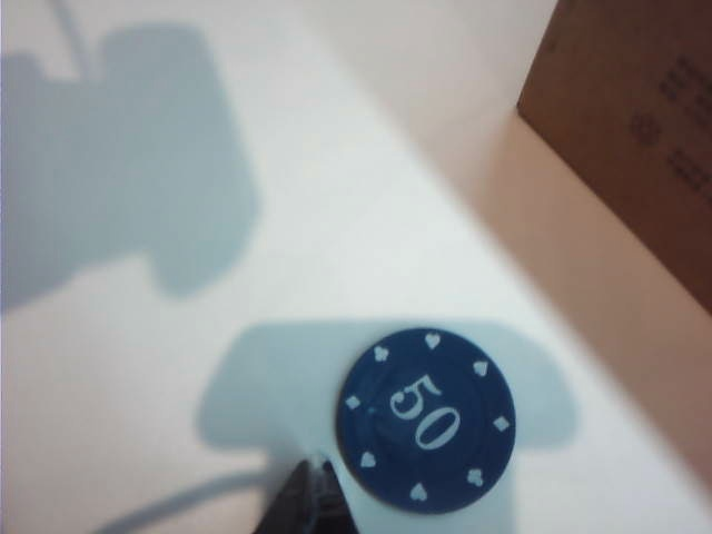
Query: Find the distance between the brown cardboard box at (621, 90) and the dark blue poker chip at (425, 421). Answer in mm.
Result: Around 81 mm.
